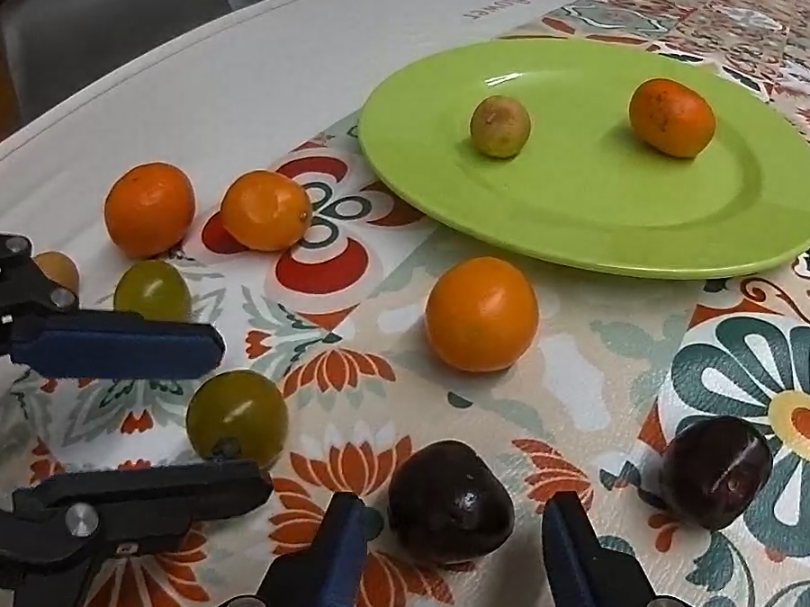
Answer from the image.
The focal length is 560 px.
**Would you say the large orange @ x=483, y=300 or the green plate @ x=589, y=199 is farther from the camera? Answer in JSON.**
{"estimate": "green plate"}

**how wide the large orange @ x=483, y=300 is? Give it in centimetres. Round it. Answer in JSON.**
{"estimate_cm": 3}

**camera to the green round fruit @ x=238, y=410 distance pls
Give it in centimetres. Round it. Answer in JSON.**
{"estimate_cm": 13}

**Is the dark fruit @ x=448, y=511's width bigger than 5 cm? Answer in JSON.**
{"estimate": false}

